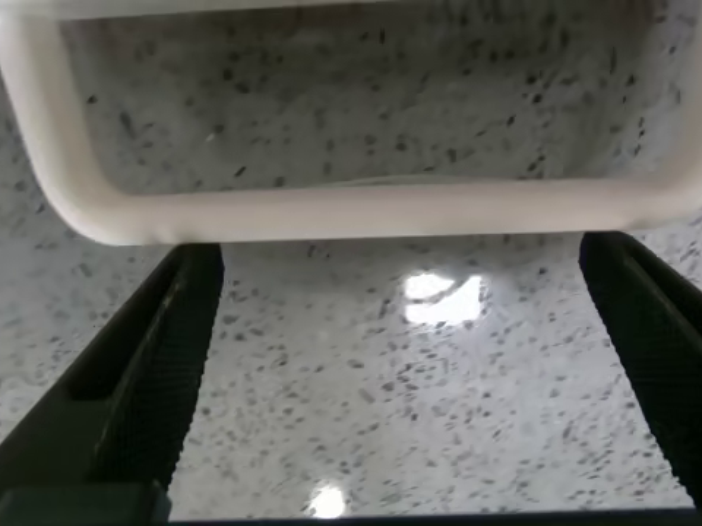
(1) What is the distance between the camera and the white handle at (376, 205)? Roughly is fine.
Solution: about 102 millimeters
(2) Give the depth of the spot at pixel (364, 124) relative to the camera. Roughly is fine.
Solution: about 131 millimeters
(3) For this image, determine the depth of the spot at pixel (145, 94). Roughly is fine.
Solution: about 132 millimeters
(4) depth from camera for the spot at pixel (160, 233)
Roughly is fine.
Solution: about 108 millimeters
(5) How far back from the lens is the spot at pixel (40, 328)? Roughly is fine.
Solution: about 161 millimeters
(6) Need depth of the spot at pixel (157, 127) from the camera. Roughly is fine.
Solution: about 135 millimeters
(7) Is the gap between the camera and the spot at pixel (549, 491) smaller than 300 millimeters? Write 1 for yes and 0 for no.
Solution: 1
